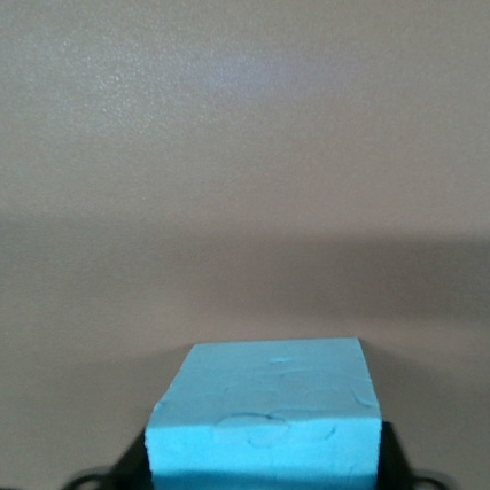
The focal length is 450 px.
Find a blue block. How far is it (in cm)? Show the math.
Pixel: (263, 429)
Opposite edges: (147, 444), (379, 444)
Size in the image = 379 - 147 = 232 px
True size: about 6.0 cm
Depth = focal length * true size / size in the image = 450 * 6.0 / 232 = 11.6 cm
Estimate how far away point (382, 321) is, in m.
0.166
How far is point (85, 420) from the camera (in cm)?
17.6
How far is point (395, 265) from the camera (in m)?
0.161
